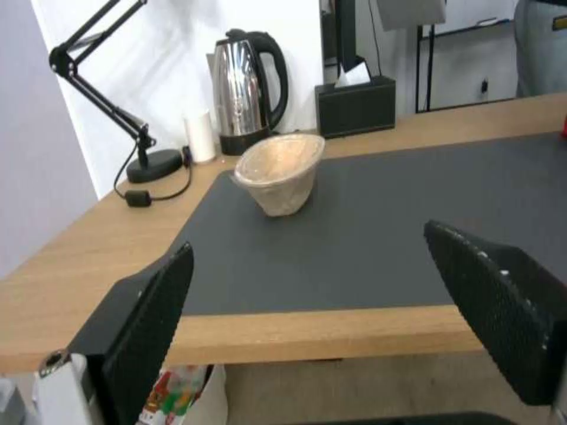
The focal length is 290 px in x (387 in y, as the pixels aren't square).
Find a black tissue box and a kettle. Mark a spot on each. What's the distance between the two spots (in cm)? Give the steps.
Black tissue box: pixel (361, 108), depth ~ 75.7 cm
Kettle: pixel (247, 118), depth ~ 75.6 cm
Difference across the image ~ 29.9 cm
Depth difference = 75.7 - 75.6 = 0.1 cm
Straight-line distance = sqrt(difference across the image**2 + depth difference**2) = sqrt(29.9**2 + 0.1**2) = 29.9 cm
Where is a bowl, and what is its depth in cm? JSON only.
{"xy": [280, 154], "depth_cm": 56.5}
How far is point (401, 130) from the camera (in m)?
0.74
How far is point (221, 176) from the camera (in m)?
0.66
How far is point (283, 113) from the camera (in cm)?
82.2
